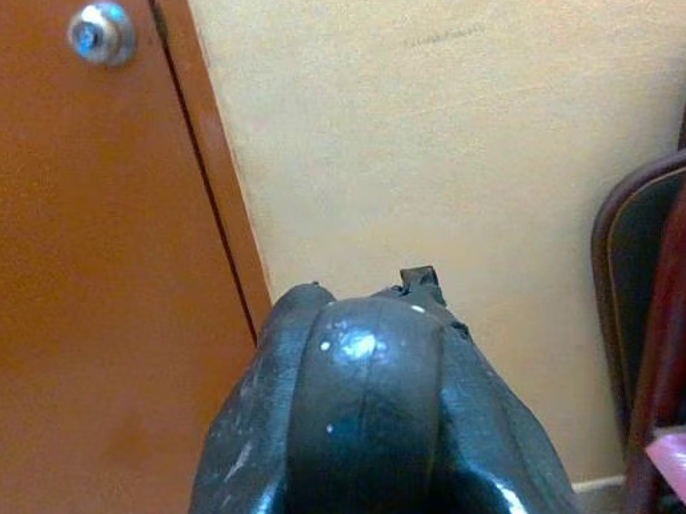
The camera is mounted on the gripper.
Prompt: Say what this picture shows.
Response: A shiny black gripper-like object points toward a pale wall, with an orange-brown door with a round metal knob on the left and what looks like a folded chair with a dark frame on the right.

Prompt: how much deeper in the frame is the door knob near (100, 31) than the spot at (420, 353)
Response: 18.4 in

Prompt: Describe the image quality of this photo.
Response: The photo is somewhat grainy and soft, with bright glare on the shiny dark surfaces.

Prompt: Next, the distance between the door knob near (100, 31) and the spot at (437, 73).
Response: 13.8 in

